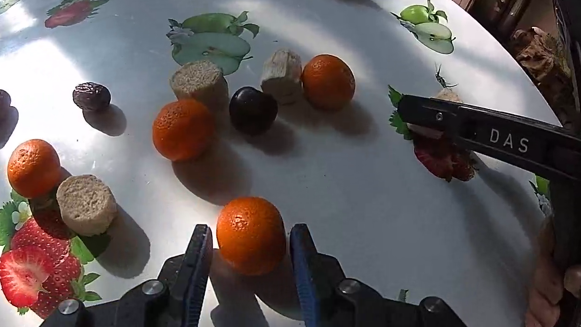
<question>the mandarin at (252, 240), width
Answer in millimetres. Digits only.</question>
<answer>27</answer>
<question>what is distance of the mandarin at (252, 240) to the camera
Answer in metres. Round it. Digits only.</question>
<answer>0.10</answer>
